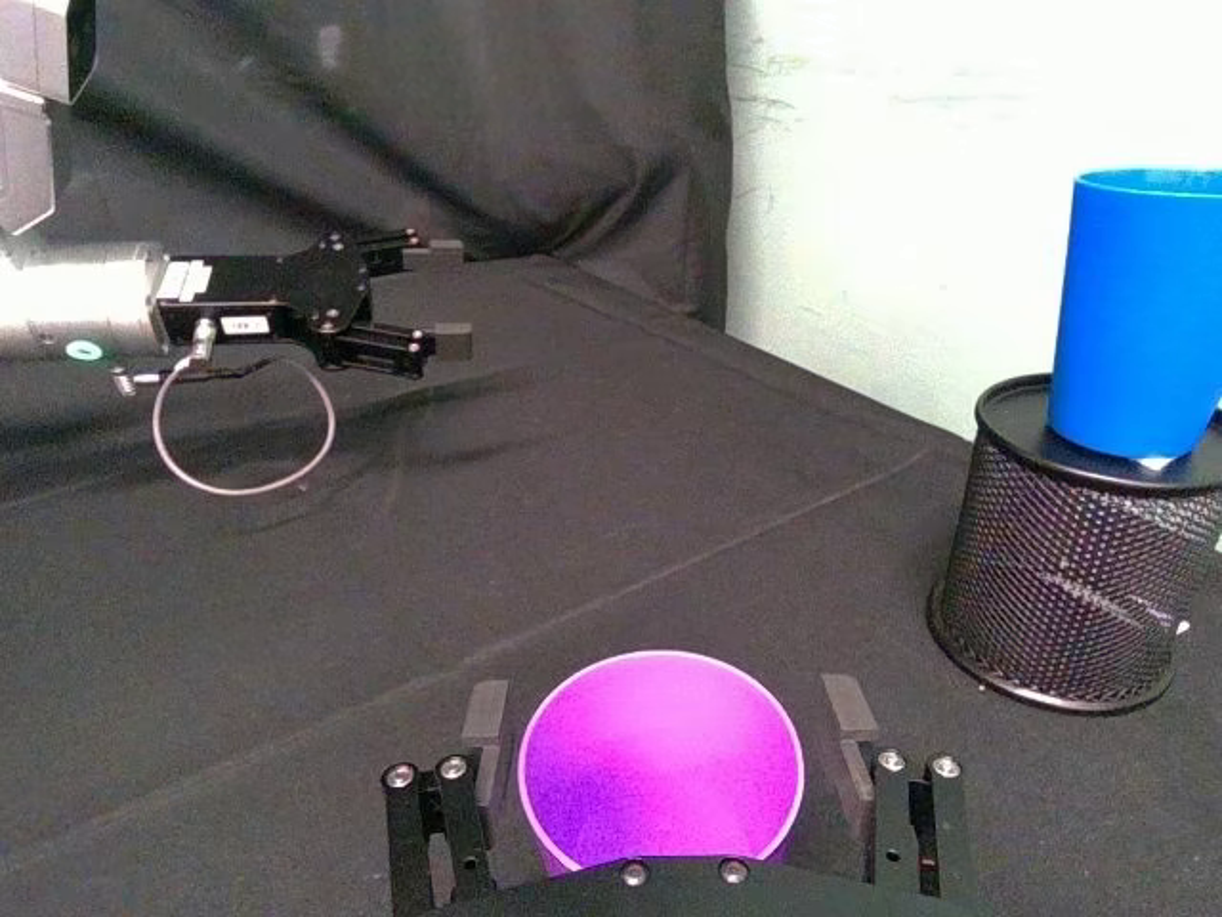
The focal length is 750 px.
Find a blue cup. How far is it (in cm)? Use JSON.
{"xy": [1138, 335], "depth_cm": 22.1}
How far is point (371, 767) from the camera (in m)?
0.263
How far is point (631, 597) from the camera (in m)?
0.340
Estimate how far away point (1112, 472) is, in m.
0.232
